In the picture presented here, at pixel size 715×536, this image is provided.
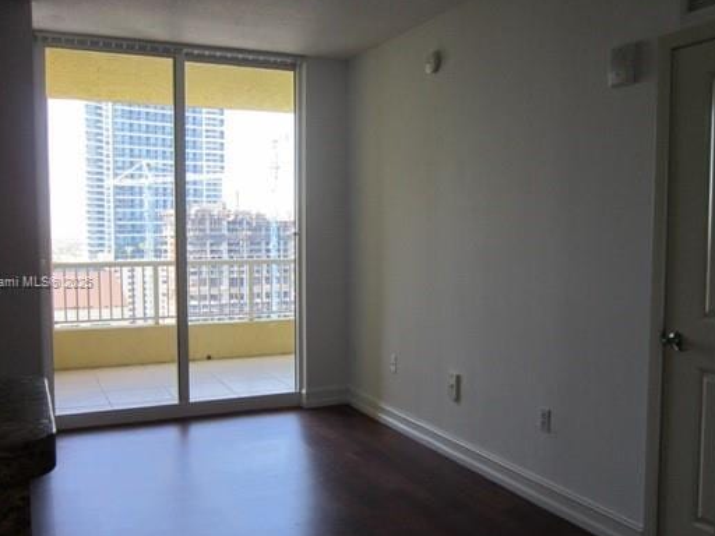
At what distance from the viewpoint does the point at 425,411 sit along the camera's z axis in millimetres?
4396

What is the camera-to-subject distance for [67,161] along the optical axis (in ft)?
15.3

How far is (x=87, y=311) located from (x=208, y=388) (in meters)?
1.41

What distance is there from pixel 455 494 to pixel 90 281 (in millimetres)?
3457

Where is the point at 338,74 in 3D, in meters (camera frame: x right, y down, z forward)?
(-0.14, -1.40, 5.24)

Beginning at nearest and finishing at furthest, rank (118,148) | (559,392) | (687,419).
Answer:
(687,419) → (559,392) → (118,148)

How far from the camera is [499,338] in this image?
12.1ft

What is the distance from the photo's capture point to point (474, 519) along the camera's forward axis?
10.6 feet

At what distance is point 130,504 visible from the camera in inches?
132

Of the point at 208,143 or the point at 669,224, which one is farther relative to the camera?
the point at 208,143

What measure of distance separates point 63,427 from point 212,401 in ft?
3.27

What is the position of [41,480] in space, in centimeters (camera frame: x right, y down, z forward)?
(-163, 110, 364)

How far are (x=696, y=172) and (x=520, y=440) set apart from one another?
5.14ft

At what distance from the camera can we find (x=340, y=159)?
5279 millimetres

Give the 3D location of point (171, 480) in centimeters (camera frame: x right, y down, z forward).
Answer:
(-96, 110, 367)

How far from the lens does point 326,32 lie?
448 cm

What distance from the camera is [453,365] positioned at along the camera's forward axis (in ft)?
13.5

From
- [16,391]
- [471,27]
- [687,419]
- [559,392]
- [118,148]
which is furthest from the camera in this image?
[118,148]

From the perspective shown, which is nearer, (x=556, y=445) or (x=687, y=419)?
(x=687, y=419)

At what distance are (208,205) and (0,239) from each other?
62.1 inches

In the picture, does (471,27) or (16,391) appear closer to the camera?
(16,391)

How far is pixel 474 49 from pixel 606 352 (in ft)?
5.83

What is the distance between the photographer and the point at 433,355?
430 centimetres
